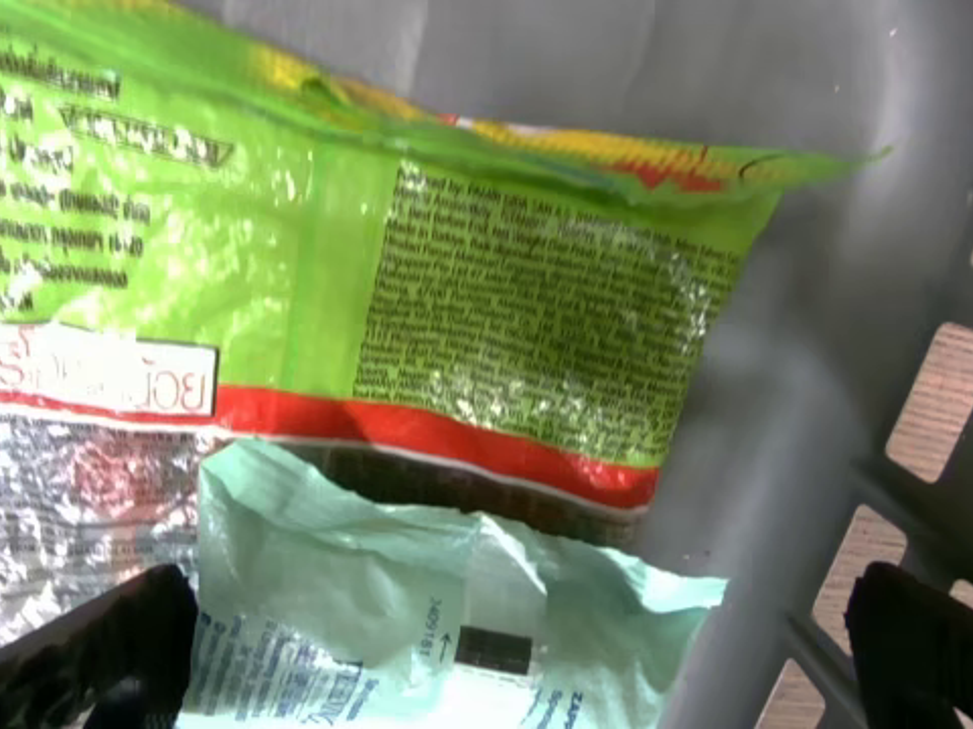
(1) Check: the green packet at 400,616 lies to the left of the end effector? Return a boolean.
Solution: true
